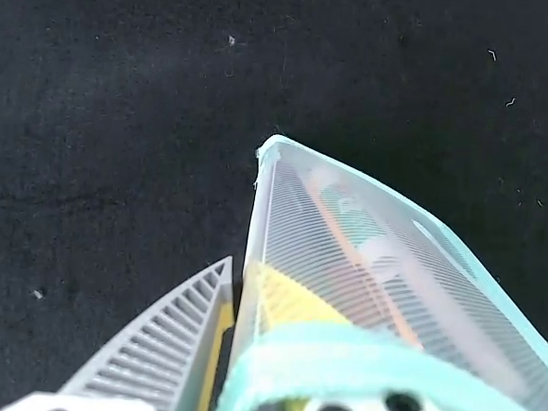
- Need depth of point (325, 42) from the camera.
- Its depth is about 18.9 cm.
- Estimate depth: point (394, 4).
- 18.9 cm or so.
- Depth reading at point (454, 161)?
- I'd say 20.7 cm.
